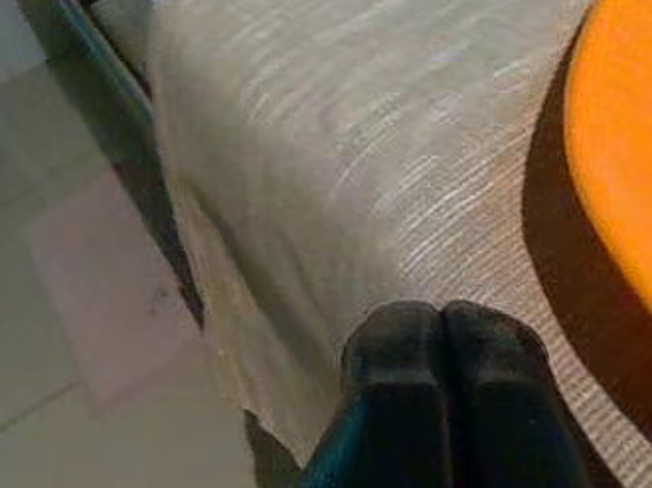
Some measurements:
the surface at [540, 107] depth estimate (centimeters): 13.9
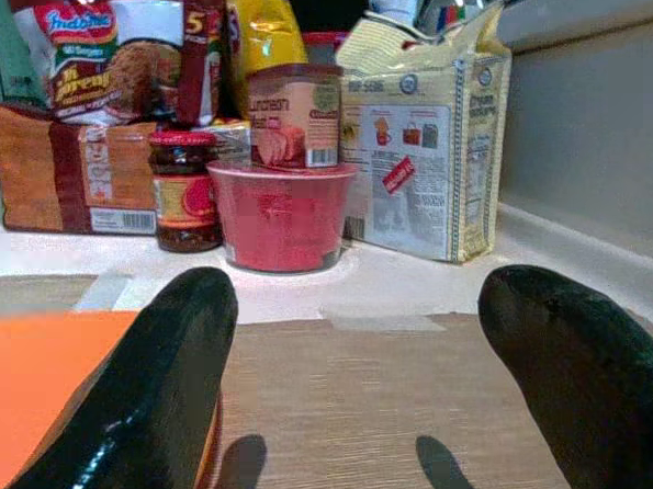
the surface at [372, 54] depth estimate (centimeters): 43.0
